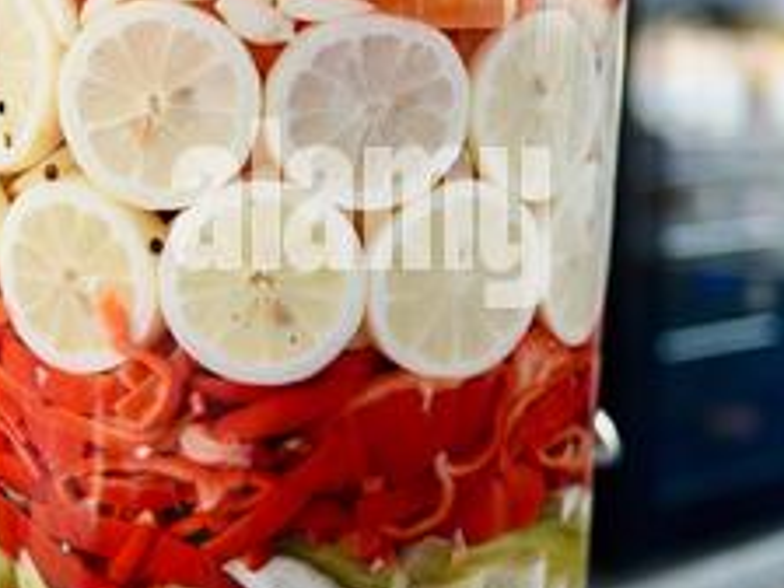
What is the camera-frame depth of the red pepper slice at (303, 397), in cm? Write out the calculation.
Edge pixels: (212, 433), (375, 368)
True span parallel to the image plane: about 4.3 cm
Apparent span = sqrt((375 - 212)^2 + (433 - 368)^2) = 175 px
Focal length: about 1630 px
Distance from the camera = focal length * true span / apparent span = 1630 * 4.3 / 175 = 40.1 cm
